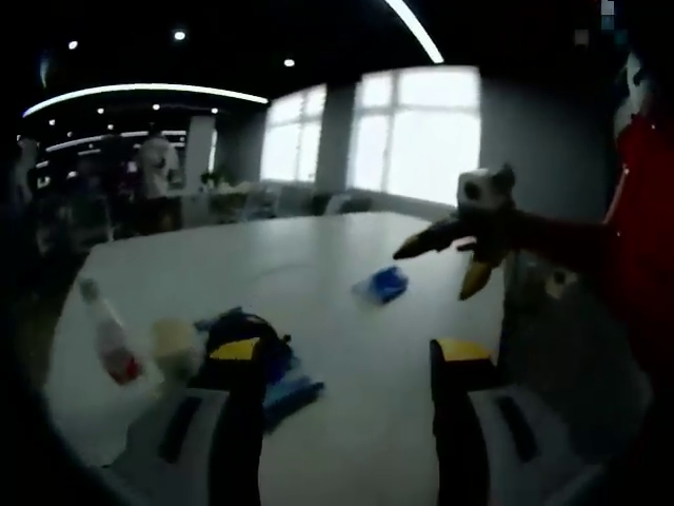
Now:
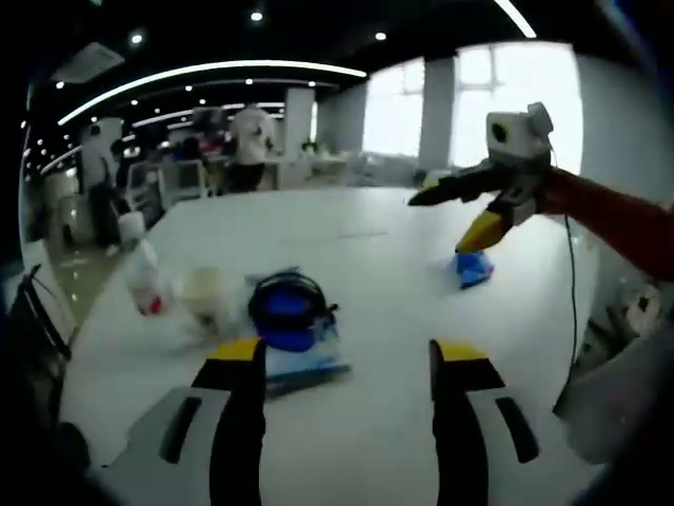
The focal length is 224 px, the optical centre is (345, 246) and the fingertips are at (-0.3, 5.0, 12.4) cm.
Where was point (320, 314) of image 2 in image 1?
[279, 347]
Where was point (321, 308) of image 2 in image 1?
[275, 341]
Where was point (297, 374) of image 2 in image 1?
[278, 403]
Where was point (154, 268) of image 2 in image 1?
[122, 329]
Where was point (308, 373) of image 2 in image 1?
[286, 399]
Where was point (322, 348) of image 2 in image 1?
[290, 376]
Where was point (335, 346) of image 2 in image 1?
[301, 372]
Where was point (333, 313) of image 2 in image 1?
[287, 344]
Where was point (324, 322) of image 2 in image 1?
[283, 353]
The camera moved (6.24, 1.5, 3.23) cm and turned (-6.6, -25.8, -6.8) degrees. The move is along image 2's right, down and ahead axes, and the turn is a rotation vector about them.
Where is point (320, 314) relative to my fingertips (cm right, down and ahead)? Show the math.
Same point in image 1: (279, 347)
Lens distortion: too large to triangulate
Depth ≈ 28.1 cm
Right of the camera ≈ -3.3 cm
Down from the camera ≈ 8.8 cm
From the fingertips = (right, down, depth) - fingertips = (-3.3, 8.8, 28.1) - (-0.3, 5.0, 12.4) = (-3.0, 3.8, 15.7) cm
Would the fingertips close on that exact spot? no
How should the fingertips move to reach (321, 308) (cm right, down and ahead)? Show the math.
Same point in image 1: (275, 341)
Lens distortion: too large to triangulate
Depth ≈ 29.1 cm
Right of the camera ≈ -3.2 cm
Down from the camera ≈ 8.2 cm
From the fingertips = (right, down, depth) - fingertips = (-3.2, 8.2, 29.1) - (-0.3, 5.0, 12.4) = (-2.9, 3.2, 16.7) cm
Would the fingertips close on that exact spot? no
